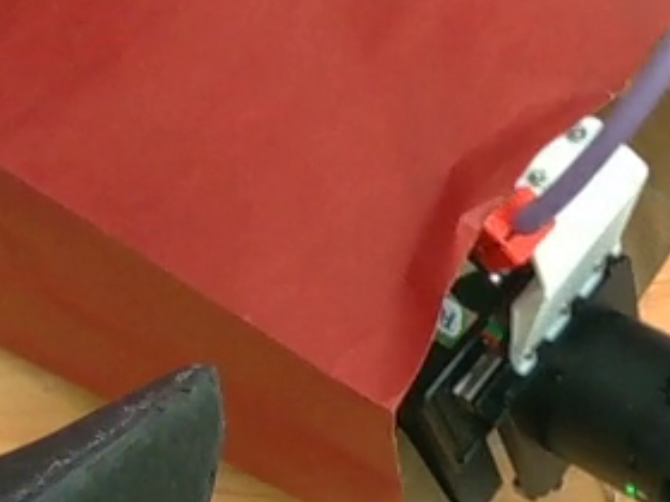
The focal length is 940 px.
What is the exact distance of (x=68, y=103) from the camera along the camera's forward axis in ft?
0.942

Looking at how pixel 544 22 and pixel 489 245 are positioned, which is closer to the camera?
pixel 489 245

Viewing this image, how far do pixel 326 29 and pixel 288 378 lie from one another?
0.110 metres

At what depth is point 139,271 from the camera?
10.39 inches

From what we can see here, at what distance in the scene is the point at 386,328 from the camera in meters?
0.239

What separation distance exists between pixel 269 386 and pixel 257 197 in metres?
0.051

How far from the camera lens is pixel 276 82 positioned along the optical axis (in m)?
0.283

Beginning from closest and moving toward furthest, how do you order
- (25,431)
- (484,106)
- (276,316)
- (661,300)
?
(276,316), (484,106), (25,431), (661,300)

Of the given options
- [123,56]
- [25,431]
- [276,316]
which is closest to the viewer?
[276,316]

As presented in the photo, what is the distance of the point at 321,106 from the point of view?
27.5 cm

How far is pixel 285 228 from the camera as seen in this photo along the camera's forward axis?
25.6cm

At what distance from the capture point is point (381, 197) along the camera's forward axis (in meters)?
0.257

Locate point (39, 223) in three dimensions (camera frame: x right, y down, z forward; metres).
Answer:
(-0.083, -0.008, 0.283)

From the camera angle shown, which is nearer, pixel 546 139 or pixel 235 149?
pixel 546 139

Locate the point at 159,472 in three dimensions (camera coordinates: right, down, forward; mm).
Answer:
(-23, 30, 129)

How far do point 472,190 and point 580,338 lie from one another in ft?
0.265

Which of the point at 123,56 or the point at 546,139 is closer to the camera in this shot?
the point at 546,139

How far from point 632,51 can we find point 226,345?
0.140 metres

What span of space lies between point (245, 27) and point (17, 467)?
0.210m

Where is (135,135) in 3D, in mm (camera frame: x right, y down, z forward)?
(-55, -33, 279)

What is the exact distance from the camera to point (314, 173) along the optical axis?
0.264 metres

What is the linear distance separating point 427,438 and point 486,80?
12.0 cm

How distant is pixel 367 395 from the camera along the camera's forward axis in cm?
23.0
